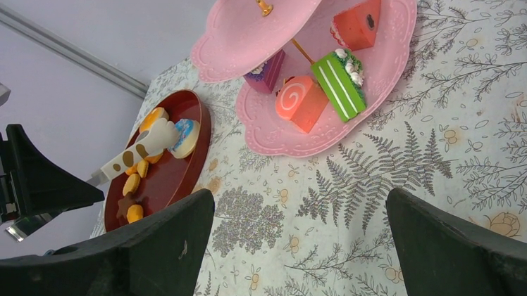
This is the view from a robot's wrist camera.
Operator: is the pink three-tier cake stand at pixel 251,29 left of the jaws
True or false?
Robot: true
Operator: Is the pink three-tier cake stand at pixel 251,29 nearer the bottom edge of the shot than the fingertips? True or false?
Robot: False.
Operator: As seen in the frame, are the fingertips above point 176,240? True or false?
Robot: True.
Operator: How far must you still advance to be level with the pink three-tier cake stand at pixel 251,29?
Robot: 23.0 cm along the approach axis.
